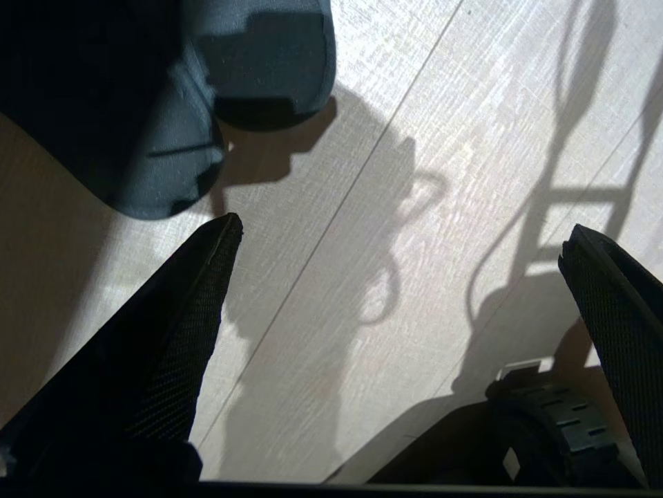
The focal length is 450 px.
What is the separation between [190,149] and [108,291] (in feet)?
0.376

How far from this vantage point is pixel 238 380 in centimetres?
35.5

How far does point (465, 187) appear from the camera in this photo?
1.098ft

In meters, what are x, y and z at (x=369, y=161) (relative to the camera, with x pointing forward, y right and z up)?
(0.302, 0.026, 0.059)

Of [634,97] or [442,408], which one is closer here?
[634,97]

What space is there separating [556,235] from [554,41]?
0.539 ft

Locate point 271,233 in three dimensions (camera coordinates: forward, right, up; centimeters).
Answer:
(30.6, -4.0, 1.0)

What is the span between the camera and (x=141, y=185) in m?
0.245

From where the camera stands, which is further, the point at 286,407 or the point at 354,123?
the point at 286,407

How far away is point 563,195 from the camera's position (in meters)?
0.366

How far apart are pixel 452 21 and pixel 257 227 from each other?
7.07 inches

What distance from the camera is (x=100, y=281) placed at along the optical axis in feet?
0.945

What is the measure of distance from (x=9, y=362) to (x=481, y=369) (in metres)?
0.386

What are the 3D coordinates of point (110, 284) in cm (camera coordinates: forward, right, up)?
(29.1, -13.8, -2.2)

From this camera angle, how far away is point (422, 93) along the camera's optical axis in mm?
291

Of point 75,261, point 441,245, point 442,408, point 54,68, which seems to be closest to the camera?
point 54,68

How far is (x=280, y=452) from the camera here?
40.5cm

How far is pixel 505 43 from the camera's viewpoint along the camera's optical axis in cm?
29.1

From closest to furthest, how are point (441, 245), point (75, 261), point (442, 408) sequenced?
point (75, 261)
point (441, 245)
point (442, 408)

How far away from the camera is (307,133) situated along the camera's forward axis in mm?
282

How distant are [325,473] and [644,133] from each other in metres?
0.427

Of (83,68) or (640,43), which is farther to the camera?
(640,43)
